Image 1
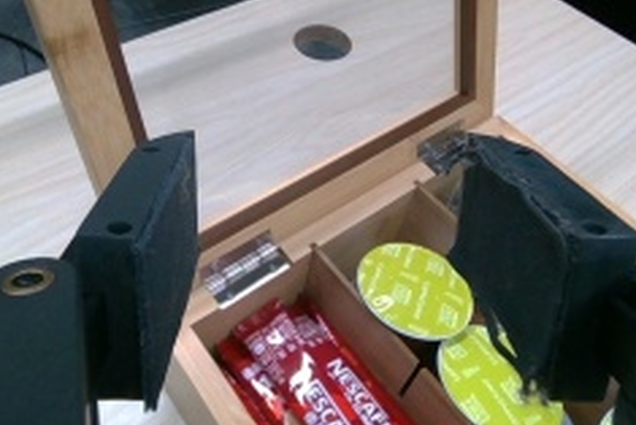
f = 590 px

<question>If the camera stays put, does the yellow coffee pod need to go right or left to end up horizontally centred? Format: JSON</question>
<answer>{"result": "left"}</answer>
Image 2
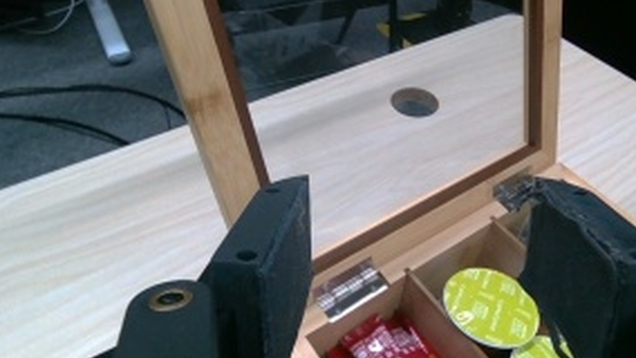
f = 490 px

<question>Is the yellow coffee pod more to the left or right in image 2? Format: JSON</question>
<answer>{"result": "right"}</answer>
